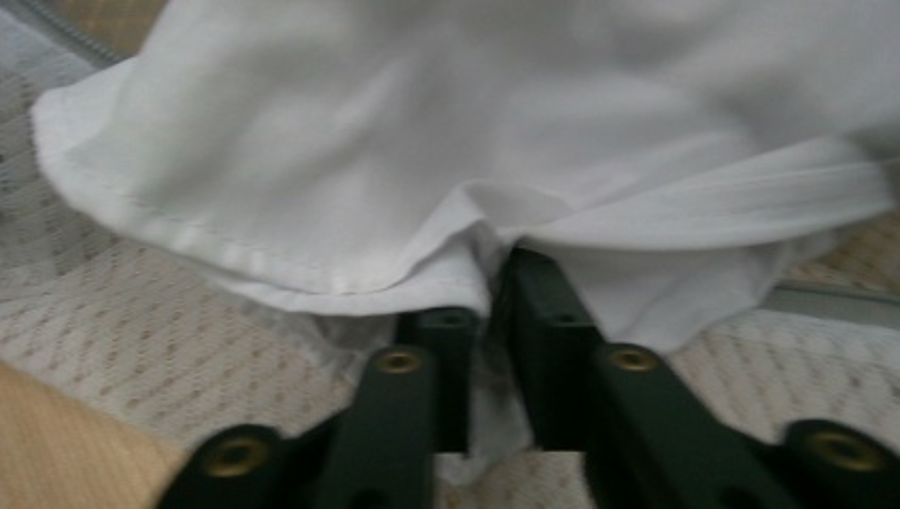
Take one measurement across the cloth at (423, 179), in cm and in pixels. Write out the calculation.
Physical span ~ 17.2 cm
Opposite edges: (49, 179), (888, 179)
Span in the image = 888 - 49 = 839 px
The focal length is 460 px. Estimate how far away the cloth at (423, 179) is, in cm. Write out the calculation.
Distance from the camera = focal length * physical span / span in the image = 460 * 17.2 / 839 = 9.4 cm
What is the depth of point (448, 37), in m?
0.091
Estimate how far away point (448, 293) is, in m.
0.081
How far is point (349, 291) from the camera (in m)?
0.089
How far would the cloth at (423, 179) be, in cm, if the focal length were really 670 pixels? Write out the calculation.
Distance from the camera = focal length * physical span / span in the image = 670 * 17.2 / 839 = 13.7 cm
